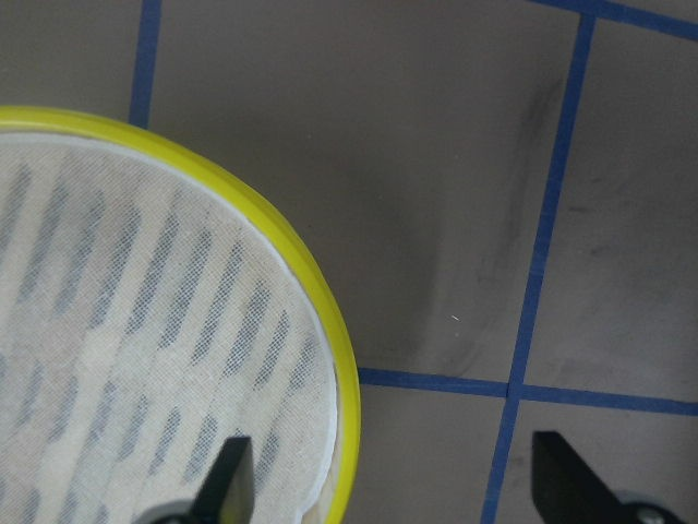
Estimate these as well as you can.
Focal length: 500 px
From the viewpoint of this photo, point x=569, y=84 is 301 mm away.
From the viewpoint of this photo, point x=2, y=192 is 185 mm away.
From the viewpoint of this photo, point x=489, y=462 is 327 mm away.
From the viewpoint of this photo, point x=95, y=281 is 195 mm away.
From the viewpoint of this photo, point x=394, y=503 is 321 mm away.
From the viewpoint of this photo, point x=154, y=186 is 186 mm away.
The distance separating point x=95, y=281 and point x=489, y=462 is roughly 260 mm.
